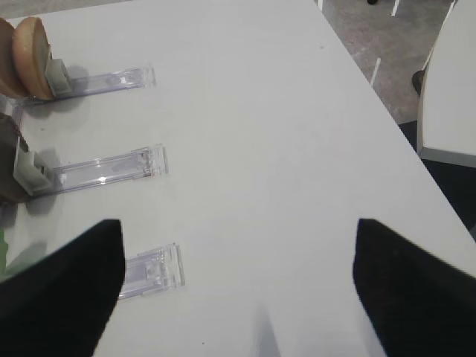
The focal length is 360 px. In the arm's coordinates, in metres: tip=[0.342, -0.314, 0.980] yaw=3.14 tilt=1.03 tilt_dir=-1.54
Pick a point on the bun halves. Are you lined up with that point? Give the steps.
Bun halves: at (30, 48)
Where the gripper would land if lowered straight down: (251, 352)
Error right in the image ≈ -0.212 m
Error up in the image ≈ 0.260 m
Image right, in the arm's axes = (cos(yaw), sin(yaw)) = (cos(3.14), sin(3.14)) = (-1.000, 0.002)
Image up, in the arm's axes = (-sin(yaw), cos(yaw)) = (-0.002, -1.000)
Move = error right · image right + error up · image up = -0.212 · (-1.000, 0.002) + 0.260 · (-0.002, -1.000) = (0.211, -0.260) m
Goal = tip + move = (0.342, -0.314) + (0.211, -0.260) = (0.553, -0.574) m
Distance to move = √(0.211² + (-0.260)²) = 0.335 m
Lined up (within 0.02 m)? 0.335 ≥ 0.02, so no
